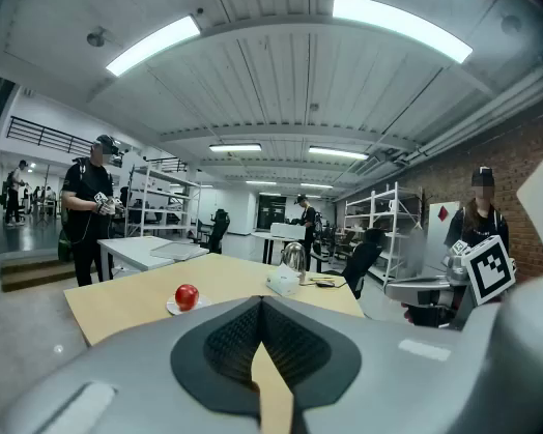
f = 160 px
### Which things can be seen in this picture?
There are tables, a red apple on a white plate, a kettle, office chairs, white shelves, several people and a gripper.

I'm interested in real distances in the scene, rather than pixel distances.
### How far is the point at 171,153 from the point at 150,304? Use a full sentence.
Taking depth into account, the point at 171,153 and the point at 150,304 are 14.6 ft apart.

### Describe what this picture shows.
A gripper faces a wooden table holding a red apple on a plate and a kettle, in a large workshop-like room where people in dark clothes stand among tables, chairs and shelves.

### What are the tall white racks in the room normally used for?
Storing things on shelves

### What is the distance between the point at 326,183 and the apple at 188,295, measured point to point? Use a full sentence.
The straight-line distance between the point at 326,183 and the apple at 188,295 is 17.7 ft.

